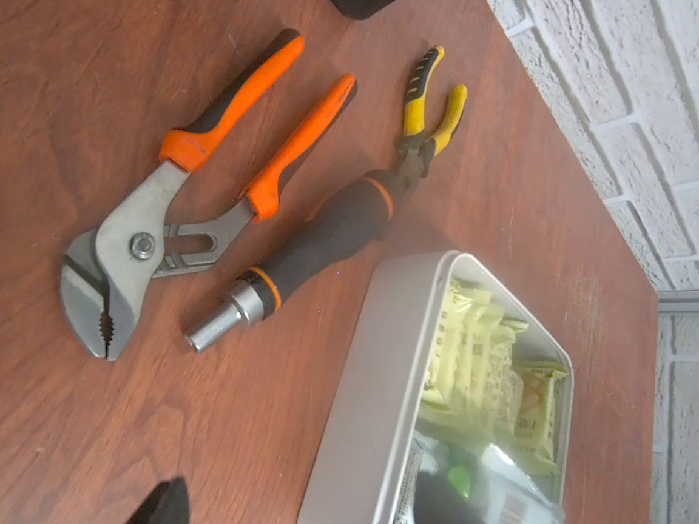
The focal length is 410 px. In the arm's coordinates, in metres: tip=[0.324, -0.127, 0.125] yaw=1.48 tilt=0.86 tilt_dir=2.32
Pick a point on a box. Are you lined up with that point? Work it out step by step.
Box: pixel (366, 390)
Where the gripper would land if lowered straight down: (151, 403)
Gap right in the picture ≈ 0.113 m
Gap up in the picture ≈ -0.003 m
Picture right, in the arm's axes = (cos(yaw), sin(yaw)) = (cos(1.48), sin(1.48)) = (0.091, 0.996)
Picture up, in the arm's axes = (-sin(yaw), cos(yaw)) = (-0.996, 0.091)
Move = gap right × picture right + gap up × picture up = 0.113 × (0.091, 0.996) + (-0.003) × (-0.996, 0.091) = (0.013, 0.112) m
Goal = tip + move = (0.324, -0.127) + (0.013, 0.112) = (0.337, -0.015) m
Length of the move = √(0.013² + 0.112²) = 0.113 m
Lined up (within 0.02 m)? 0.113 ≥ 0.02, so no
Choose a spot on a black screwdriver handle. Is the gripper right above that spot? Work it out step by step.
Black screwdriver handle: pixel (318, 244)
Where the gripper would land if lowered straight down: (151, 403)
Gap right in the picture ≈ 0.075 m
Gap up in the picture ≈ 0.071 m
Picture right, in the arm's axes = (cos(yaw), sin(yaw)) = (cos(1.48), sin(1.48)) = (0.091, 0.996)
Picture up, in the arm's axes = (-sin(yaw), cos(yaw)) = (-0.996, 0.091)
Move = gap right × picture right + gap up × picture up = 0.075 × (0.091, 0.996) + 0.071 × (-0.996, 0.091) = (-0.064, 0.081) m
Goal = tip + move = (0.324, -0.127) + (-0.064, 0.081) = (0.260, -0.046) m
Length of the move = √((-0.064)² + 0.081²) = 0.103 m
Lined up (within 0.02 m)? 0.103 ≥ 0.02, so no
